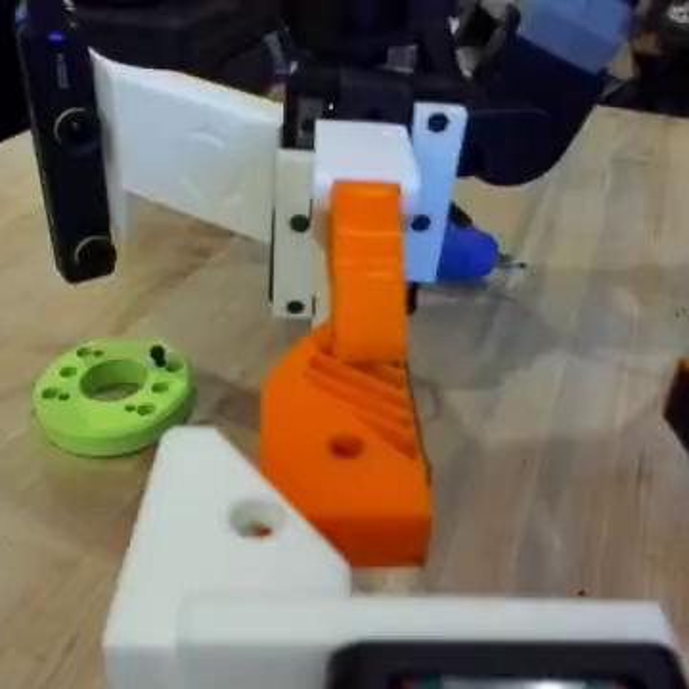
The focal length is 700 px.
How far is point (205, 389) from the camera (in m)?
0.431
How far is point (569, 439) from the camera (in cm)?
40.9
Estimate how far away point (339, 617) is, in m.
0.101
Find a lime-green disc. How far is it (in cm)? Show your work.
Position in the image: (111, 391)
Endpoints: (33, 398), (192, 398)
Apparent size = 192 - 33 = 159 px
Actual size ~ 8.7 cm
Depth = focal length * actual size / apparent size = 700 * 8.7 / 159 = 38.3 cm
